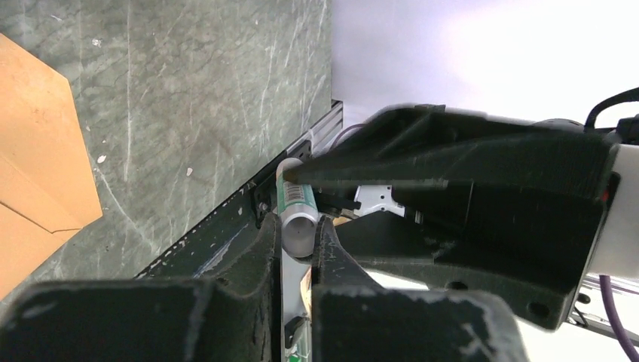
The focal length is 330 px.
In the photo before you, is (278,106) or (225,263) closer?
(225,263)

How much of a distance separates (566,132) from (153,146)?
33.4cm

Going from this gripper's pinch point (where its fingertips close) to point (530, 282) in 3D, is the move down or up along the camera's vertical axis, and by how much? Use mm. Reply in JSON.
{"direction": "down", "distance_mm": 24}

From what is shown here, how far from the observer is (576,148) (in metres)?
0.114

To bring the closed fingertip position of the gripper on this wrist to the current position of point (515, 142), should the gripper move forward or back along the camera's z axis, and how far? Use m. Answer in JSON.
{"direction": "back", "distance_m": 0.028}

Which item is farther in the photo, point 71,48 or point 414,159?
point 71,48

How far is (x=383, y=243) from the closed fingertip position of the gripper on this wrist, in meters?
0.042

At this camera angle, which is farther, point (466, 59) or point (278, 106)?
point (466, 59)

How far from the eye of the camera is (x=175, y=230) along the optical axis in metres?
0.382

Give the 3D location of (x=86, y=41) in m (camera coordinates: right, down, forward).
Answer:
(-0.180, -0.110, 0.250)

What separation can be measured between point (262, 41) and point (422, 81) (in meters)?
0.376

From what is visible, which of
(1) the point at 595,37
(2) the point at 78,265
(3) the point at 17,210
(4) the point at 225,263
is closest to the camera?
(3) the point at 17,210

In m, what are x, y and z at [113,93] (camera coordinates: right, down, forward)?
(-0.177, -0.077, 0.278)

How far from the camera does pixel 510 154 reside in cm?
12.3

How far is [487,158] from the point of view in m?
0.126

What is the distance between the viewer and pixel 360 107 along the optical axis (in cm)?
77.6

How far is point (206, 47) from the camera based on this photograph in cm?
36.2

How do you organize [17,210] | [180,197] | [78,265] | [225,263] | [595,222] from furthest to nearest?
1. [225,263]
2. [180,197]
3. [78,265]
4. [17,210]
5. [595,222]

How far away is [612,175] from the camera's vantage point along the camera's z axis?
124 millimetres

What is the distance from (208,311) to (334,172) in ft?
0.351

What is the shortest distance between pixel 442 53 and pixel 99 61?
1.938 feet

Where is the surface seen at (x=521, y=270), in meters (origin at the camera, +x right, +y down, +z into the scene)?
(0.089, 0.038, 0.142)

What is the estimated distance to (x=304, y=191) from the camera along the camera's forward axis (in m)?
0.146

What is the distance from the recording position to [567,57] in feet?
1.840

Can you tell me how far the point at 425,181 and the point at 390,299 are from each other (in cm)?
10.8

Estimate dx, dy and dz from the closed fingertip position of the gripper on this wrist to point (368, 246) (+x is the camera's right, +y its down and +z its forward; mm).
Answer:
(30, 13, 8)

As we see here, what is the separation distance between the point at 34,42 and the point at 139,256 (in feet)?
0.696
